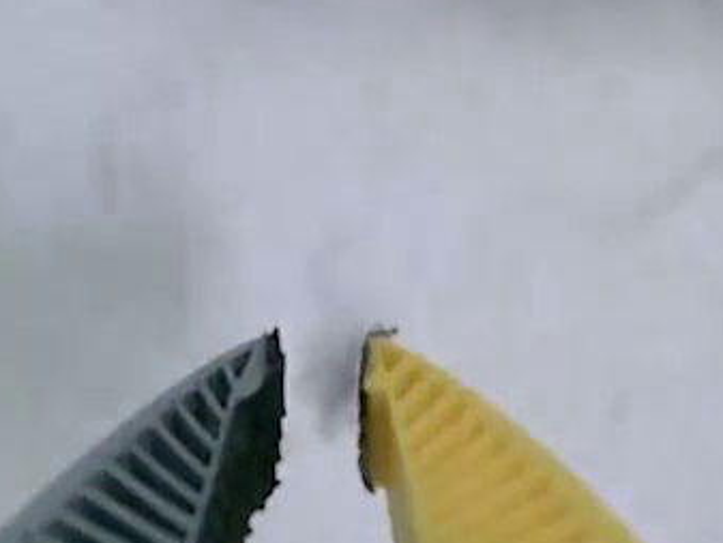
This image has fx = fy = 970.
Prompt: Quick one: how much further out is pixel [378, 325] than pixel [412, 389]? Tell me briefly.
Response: 2.3 inches farther.

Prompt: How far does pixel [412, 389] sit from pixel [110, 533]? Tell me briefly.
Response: Best guess: 1.6 inches.

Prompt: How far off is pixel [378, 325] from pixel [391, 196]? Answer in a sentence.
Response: It's about 0.9 inches.

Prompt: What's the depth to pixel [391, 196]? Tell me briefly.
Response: Approximately 7.0 inches.

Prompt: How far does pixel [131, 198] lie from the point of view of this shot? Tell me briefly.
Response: Estimated at 7.2 inches.

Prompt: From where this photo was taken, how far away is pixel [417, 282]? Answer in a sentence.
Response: I'd say 7.0 inches.

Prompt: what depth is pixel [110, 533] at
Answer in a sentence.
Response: It's about 3.8 inches away.

